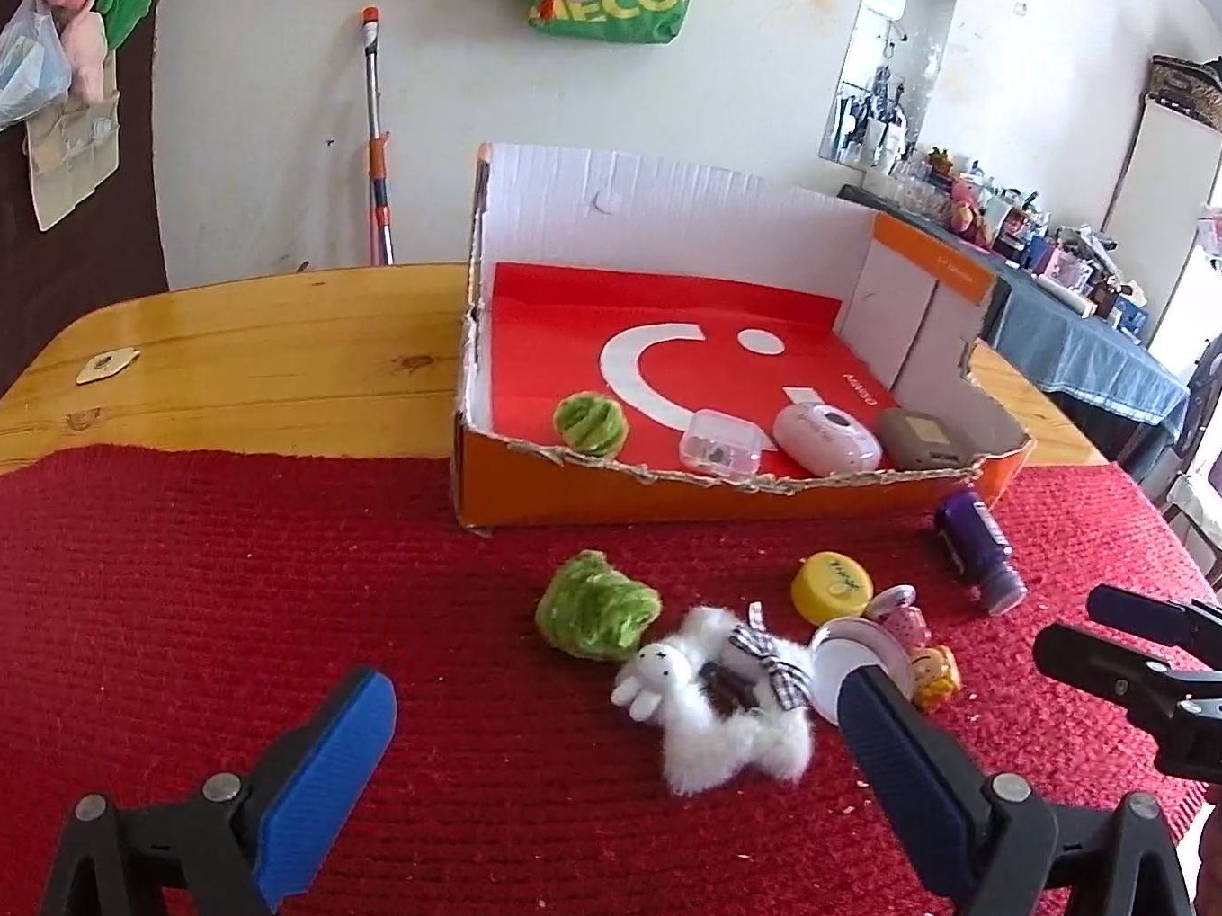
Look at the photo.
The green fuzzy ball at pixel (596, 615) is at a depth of 15.4 cm.
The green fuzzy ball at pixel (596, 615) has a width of 3.2 cm.
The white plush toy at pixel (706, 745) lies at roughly 14.0 cm from the camera.
